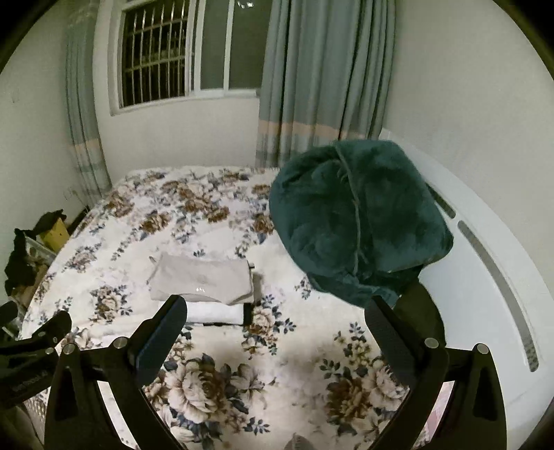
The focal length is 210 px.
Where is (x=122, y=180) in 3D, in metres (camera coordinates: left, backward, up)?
(1.054, -1.177, 0.368)

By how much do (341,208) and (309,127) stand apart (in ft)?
2.549

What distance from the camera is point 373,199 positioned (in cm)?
71.3

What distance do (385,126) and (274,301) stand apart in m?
1.292

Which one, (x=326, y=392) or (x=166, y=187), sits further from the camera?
(x=166, y=187)

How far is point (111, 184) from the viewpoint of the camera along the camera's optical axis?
1522 mm

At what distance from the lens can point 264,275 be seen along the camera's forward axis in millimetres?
721

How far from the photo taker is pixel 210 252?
0.772 metres

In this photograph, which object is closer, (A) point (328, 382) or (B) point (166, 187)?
(A) point (328, 382)

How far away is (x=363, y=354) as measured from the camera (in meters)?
0.515

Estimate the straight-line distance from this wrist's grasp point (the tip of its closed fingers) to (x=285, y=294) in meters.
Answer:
0.567

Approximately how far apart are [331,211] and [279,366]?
1.767 ft

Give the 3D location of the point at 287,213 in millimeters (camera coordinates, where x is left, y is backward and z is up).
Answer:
(-50, -778, 73)

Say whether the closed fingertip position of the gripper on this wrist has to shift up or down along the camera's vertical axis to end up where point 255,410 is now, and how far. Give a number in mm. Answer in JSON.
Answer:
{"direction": "down", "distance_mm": 393}

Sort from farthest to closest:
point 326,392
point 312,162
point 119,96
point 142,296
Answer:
point 119,96, point 312,162, point 142,296, point 326,392

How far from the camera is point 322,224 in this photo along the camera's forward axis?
72.9cm

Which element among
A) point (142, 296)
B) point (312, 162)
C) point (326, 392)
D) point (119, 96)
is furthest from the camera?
point (119, 96)

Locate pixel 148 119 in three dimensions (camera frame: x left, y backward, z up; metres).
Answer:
(0.941, -1.225, 0.856)

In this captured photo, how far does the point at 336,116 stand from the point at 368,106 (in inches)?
8.86

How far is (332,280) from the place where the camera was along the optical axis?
2.234 feet

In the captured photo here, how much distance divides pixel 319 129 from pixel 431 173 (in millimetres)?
787

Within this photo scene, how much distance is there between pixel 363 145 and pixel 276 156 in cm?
69.7

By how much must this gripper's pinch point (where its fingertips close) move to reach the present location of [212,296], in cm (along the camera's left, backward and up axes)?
(16.7, -41.0, -13.3)

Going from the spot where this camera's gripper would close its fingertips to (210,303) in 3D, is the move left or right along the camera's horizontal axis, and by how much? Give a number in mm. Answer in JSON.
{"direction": "left", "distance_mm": 170}

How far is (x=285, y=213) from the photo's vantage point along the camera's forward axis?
78.4 cm

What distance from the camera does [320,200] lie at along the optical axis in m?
0.763
